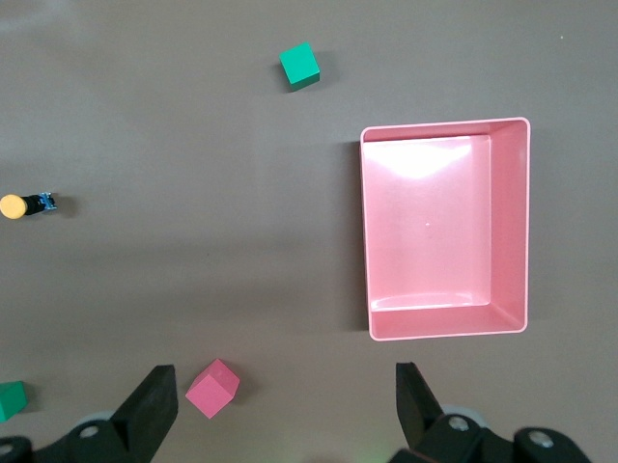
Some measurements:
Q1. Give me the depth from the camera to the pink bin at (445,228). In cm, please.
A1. 64.8 centimeters

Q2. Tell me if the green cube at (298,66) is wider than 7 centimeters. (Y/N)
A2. N

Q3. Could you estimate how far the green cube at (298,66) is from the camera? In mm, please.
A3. 568 millimeters

